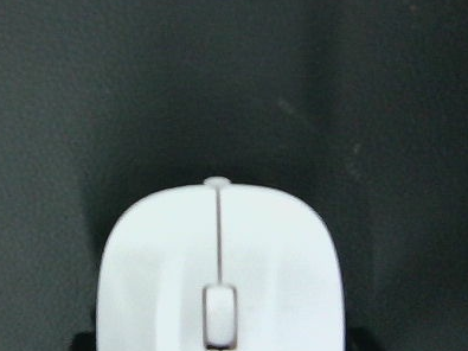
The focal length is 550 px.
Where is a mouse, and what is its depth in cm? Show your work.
Position in the image: (219, 317)
Endpoints: (96, 308), (343, 308)
Span in pixels = 343 - 96 = 247 px
Actual span ≈ 6.1 cm
Distance = focal length * actual span / span in pixels = 550 * 6.1 / 247 = 13.6 cm
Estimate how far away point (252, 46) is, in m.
0.16
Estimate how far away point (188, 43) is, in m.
0.16
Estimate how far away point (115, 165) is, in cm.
16.8
